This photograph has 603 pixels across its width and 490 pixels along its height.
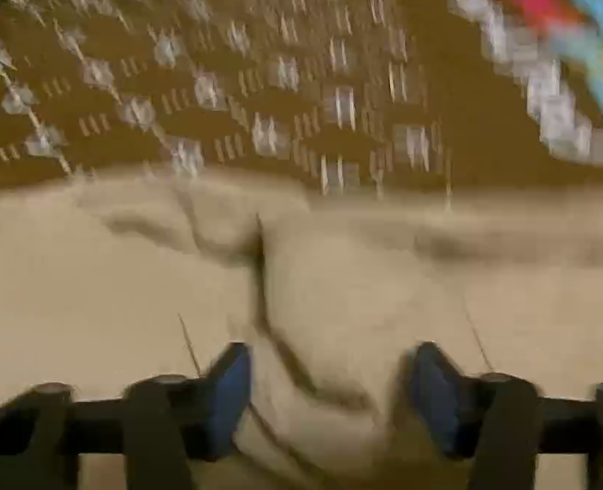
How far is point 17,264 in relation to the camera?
247mm

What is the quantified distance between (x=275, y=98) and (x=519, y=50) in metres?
0.322

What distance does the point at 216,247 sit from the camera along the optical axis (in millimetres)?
264

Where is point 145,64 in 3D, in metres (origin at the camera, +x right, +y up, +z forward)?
(-0.138, 0.156, 0.449)

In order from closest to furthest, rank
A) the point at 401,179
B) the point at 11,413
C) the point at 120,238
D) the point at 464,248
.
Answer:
the point at 11,413 → the point at 464,248 → the point at 120,238 → the point at 401,179

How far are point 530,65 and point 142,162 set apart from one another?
426 millimetres

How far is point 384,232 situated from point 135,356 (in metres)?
0.118

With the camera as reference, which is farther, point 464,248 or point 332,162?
point 332,162

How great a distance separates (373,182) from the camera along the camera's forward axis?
14.17 inches

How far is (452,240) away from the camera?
0.757ft

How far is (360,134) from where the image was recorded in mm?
405

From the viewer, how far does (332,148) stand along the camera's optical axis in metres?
0.387

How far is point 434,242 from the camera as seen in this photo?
0.230 metres

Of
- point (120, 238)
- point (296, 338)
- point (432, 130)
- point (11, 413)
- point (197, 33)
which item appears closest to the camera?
point (11, 413)

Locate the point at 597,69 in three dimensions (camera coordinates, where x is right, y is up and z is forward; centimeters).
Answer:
(35.6, 21.1, 57.0)

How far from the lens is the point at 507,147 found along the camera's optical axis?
415 mm

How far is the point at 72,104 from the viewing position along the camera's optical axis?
397mm

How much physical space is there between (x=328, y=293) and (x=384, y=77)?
324 millimetres

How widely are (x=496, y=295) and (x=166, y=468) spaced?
0.174m

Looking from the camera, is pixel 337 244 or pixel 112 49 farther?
pixel 112 49

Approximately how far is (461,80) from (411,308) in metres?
0.358

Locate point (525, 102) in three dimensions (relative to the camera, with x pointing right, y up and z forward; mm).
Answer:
(212, 135, 477)
